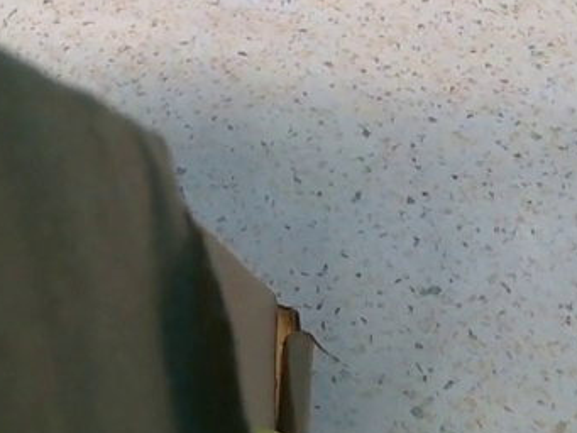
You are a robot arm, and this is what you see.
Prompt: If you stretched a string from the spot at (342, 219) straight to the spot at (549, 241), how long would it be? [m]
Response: 0.075

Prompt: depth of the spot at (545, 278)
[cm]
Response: 24.4

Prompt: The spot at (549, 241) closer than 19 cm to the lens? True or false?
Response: False.

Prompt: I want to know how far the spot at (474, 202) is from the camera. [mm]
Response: 262

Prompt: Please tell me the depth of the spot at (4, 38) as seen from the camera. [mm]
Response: 316

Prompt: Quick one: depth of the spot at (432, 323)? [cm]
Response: 23.5

